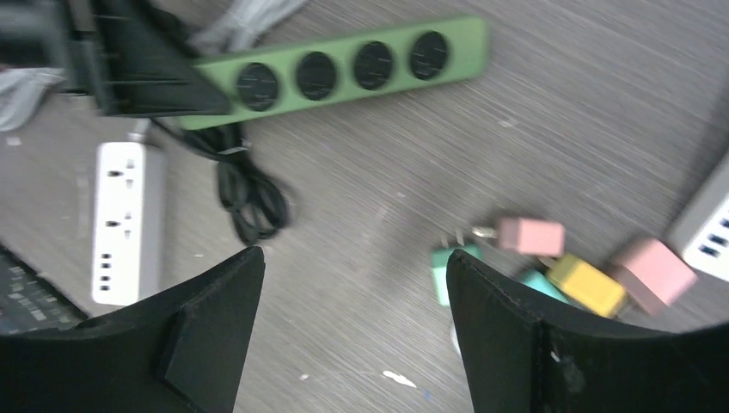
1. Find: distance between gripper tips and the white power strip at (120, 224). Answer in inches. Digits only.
12.2
